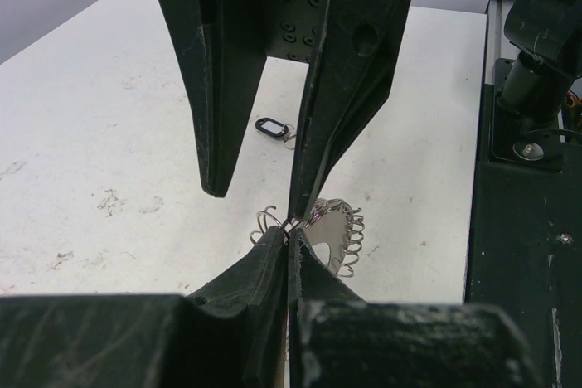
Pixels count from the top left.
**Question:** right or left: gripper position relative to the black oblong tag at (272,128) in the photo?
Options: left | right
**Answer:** right

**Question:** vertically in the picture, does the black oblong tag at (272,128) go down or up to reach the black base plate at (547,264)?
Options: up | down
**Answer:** down

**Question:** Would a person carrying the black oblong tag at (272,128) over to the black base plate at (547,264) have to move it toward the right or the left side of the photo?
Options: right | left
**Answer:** right

